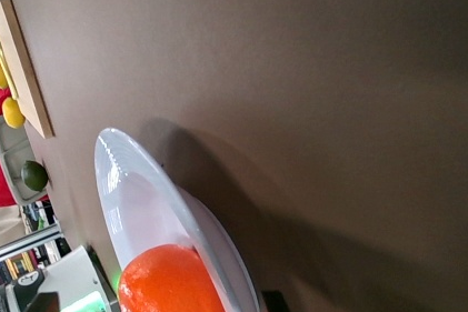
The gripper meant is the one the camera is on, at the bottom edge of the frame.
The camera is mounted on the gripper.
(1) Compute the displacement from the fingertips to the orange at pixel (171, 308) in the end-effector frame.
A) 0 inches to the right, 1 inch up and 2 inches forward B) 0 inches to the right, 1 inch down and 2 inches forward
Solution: B) 0 inches to the right, 1 inch down and 2 inches forward
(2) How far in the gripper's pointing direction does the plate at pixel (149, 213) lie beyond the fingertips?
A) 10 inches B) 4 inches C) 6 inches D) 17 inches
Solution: C) 6 inches
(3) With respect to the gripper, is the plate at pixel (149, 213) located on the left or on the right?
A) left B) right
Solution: A) left
